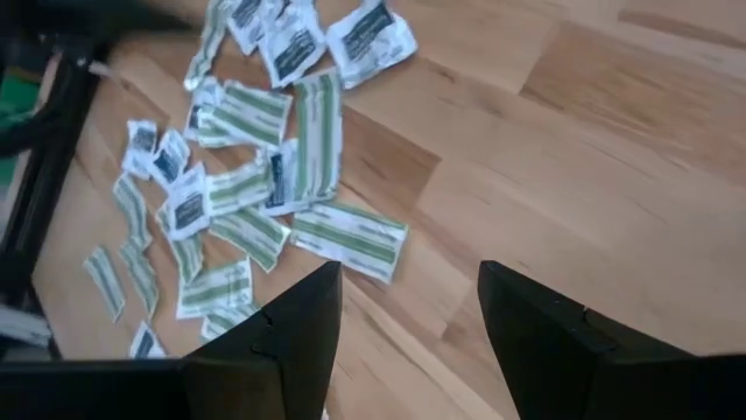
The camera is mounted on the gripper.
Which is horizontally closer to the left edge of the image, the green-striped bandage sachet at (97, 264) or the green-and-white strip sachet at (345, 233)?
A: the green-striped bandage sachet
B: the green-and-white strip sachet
A
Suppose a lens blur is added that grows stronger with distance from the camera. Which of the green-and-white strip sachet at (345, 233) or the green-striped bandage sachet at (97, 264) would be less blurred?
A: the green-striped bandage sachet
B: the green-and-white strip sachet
B
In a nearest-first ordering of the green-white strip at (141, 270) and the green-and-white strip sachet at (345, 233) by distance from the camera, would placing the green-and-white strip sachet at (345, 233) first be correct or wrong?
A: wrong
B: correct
B
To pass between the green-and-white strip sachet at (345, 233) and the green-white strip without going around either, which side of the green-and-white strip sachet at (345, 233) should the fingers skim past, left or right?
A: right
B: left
B
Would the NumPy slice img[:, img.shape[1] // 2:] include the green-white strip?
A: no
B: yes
A
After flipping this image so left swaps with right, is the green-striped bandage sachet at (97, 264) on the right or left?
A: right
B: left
A
